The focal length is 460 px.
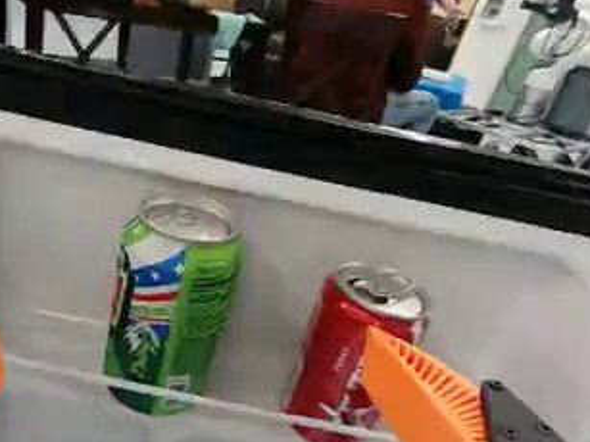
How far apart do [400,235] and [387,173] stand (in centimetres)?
3.8

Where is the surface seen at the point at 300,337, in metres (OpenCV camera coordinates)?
(0.003, 0.075, 0.304)

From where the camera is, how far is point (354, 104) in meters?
1.851

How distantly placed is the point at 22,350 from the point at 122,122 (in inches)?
6.73

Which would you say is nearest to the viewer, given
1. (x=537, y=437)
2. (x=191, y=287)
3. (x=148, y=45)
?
(x=537, y=437)

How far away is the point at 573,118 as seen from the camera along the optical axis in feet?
23.926

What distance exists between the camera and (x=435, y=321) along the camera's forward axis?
12.21 inches

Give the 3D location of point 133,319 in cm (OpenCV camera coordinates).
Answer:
(-8.1, 5.0, 22.0)

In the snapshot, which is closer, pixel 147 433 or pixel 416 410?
pixel 416 410

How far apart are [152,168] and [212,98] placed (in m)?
0.048

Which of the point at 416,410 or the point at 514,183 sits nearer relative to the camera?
the point at 416,410

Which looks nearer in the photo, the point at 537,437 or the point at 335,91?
the point at 537,437

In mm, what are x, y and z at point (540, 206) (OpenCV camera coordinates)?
(128, -7, 284)

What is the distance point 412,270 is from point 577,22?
2.271 metres

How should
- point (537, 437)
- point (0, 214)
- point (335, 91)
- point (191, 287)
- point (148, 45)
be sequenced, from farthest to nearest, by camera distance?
1. point (148, 45)
2. point (335, 91)
3. point (0, 214)
4. point (191, 287)
5. point (537, 437)

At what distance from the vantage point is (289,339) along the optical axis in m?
0.303

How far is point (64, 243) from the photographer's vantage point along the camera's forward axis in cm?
26.0

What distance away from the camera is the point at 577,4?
2110 millimetres

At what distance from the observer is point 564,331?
0.292 meters

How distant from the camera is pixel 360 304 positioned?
241mm

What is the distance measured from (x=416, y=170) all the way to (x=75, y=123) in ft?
0.609

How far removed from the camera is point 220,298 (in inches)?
8.93

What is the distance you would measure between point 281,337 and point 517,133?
2.364m
